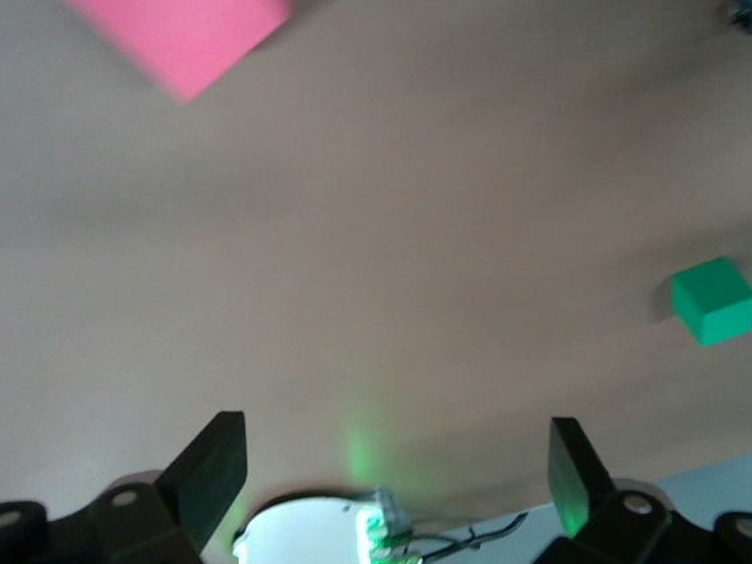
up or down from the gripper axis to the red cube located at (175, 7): Up
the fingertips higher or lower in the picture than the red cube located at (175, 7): Lower
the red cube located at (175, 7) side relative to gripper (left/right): Left
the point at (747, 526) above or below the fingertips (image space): Below
